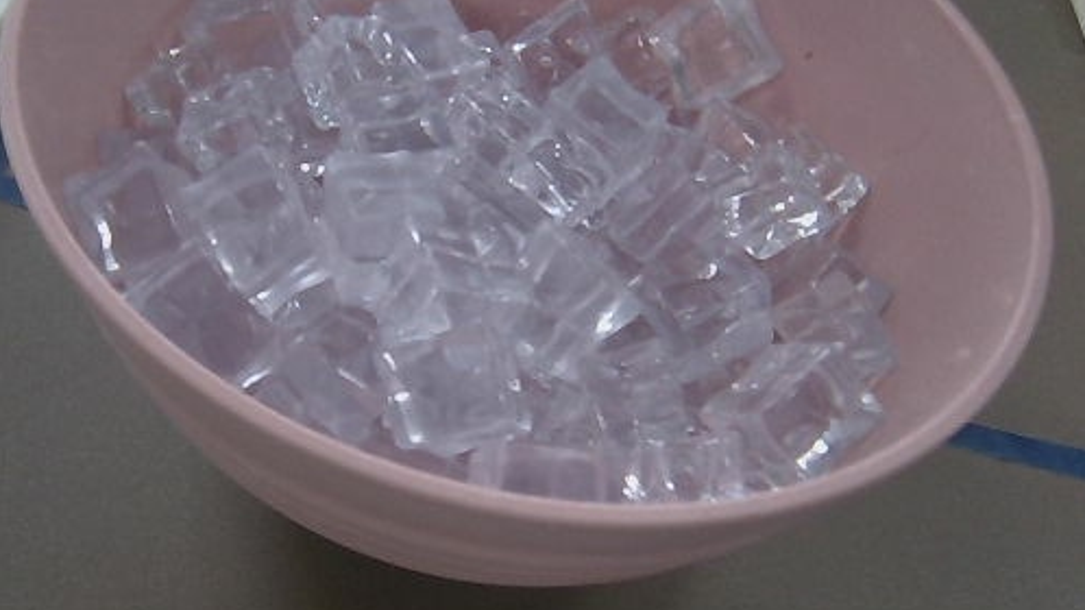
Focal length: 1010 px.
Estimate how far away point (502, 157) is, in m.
0.230
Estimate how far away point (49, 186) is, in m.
0.171
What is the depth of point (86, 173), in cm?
19.5
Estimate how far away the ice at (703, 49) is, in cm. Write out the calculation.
Actual size ≈ 2.4 cm
Edges: (670, 64), (762, 23)
Size in pixels = sqrt((762 - 670)^2 + (64 - 23)^2) = 101 px
Depth = focal length * actual size / size in pixels = 1010 * 2.4 / 101 = 24.0 cm
